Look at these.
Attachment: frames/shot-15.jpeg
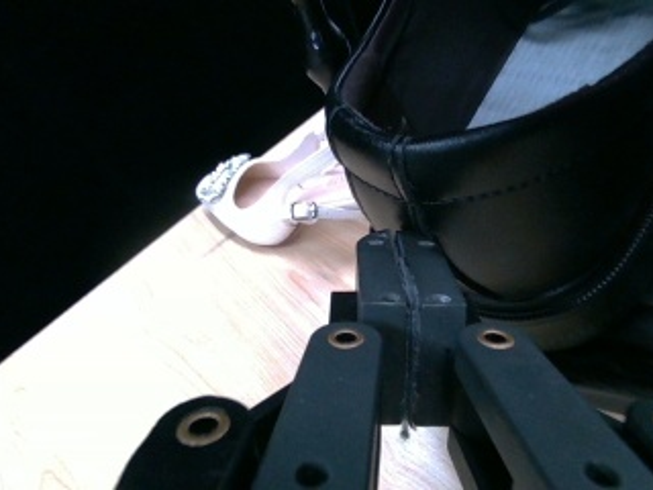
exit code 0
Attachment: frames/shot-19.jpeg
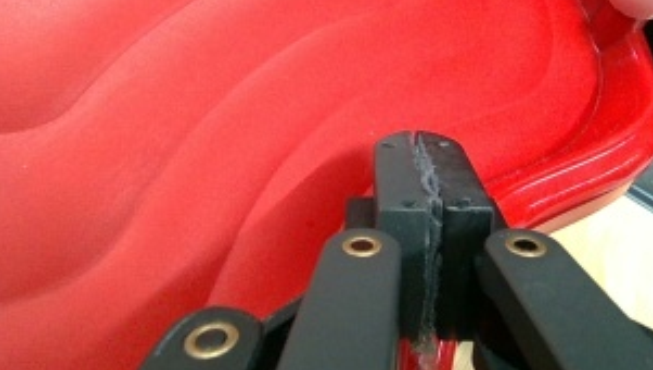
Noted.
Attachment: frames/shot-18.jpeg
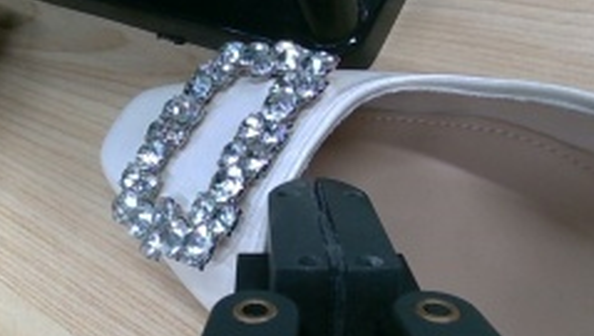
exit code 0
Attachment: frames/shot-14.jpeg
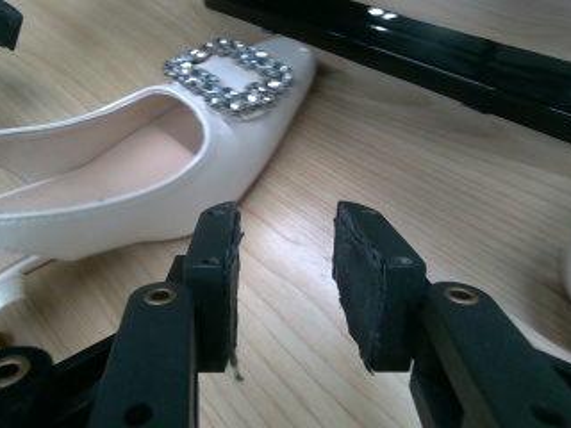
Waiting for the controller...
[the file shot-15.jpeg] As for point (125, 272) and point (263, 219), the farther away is point (125, 272).
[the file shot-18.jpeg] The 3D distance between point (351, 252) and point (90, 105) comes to 140 millimetres.
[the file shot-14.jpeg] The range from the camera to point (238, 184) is 165 millimetres.
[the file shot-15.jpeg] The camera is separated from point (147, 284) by 424 millimetres.
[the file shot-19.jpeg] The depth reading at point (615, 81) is 161 millimetres.
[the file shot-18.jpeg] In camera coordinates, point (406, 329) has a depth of 68 millimetres.
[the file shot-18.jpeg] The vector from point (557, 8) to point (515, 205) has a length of 72 millimetres.
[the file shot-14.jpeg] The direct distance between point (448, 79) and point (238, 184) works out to 109 millimetres.
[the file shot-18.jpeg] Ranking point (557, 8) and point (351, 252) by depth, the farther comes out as point (557, 8).
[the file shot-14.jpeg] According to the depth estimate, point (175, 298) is 69 millimetres from the camera.
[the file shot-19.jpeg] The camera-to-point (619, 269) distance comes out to 459 millimetres.
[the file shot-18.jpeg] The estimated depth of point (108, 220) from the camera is 168 millimetres.
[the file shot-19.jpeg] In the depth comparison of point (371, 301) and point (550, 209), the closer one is point (371, 301).
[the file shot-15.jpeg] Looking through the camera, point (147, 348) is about 370 millimetres away.
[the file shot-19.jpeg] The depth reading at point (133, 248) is 144 millimetres.
